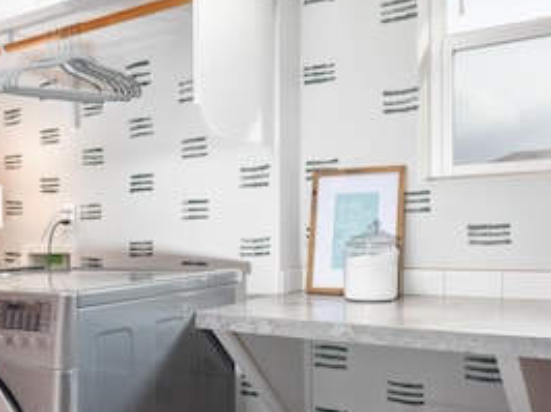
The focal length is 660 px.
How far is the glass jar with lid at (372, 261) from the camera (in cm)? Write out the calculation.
Edge pixels: (375, 220), (375, 302)
Physical size ≈ 24.0 cm
Size in the image = 302 - 220 = 82 px
Depth = focal length · physical size / size in the image = 660 · 24.0 / 82 = 193.2 cm
